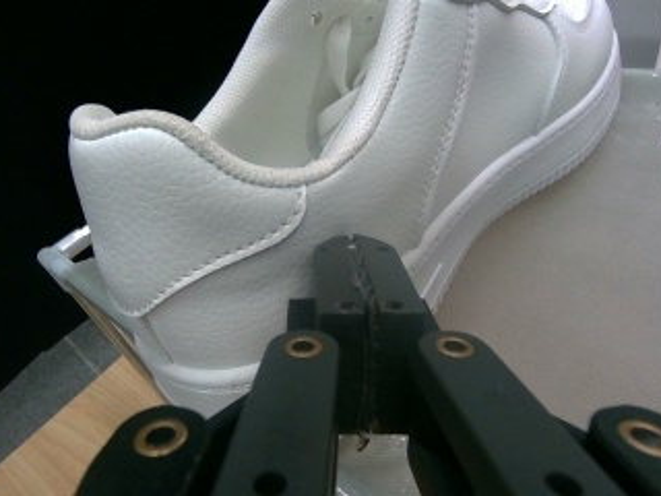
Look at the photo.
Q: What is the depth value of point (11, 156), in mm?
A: Around 911 mm.
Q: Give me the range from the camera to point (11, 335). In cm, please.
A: Around 107.7 cm.
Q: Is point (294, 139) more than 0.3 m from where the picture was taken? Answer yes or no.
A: No.
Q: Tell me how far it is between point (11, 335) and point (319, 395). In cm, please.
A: Around 130.2 cm.
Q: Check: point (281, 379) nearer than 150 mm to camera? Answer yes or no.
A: Yes.
